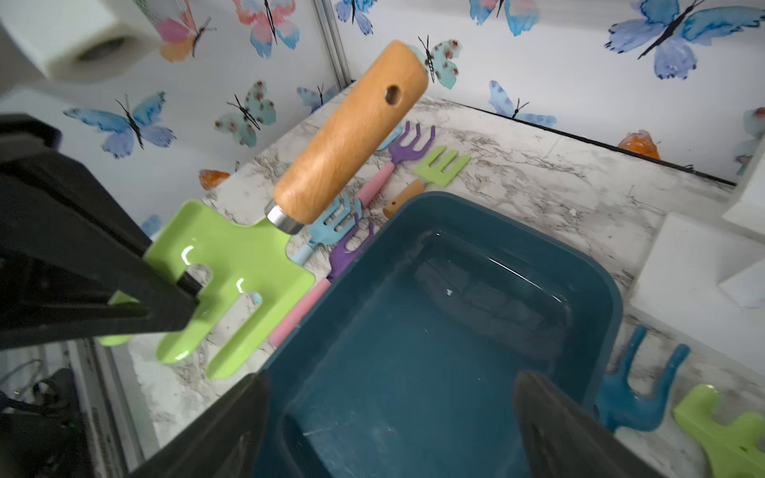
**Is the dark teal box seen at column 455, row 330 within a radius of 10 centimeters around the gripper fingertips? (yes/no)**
No

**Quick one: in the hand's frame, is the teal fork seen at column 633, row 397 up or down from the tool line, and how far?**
Down 15.2 centimeters

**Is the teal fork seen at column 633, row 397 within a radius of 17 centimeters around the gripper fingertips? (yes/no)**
No

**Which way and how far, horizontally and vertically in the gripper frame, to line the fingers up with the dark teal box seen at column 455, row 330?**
Right 8.2 centimeters, down 14.7 centimeters

